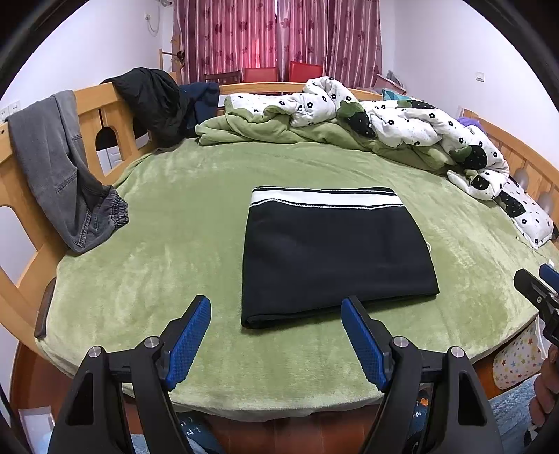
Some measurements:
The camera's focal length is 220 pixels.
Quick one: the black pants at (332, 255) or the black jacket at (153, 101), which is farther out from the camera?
The black jacket.
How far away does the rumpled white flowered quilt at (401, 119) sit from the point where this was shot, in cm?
Approximately 65.6 cm.
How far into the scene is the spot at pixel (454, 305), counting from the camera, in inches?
Approximately 10.8 in.
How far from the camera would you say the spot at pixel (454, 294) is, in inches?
Approximately 11.5 in.
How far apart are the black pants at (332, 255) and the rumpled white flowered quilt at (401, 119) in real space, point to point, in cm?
Approximately 74.4 cm.
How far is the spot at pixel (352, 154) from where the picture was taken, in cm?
Approximately 76.1 cm.
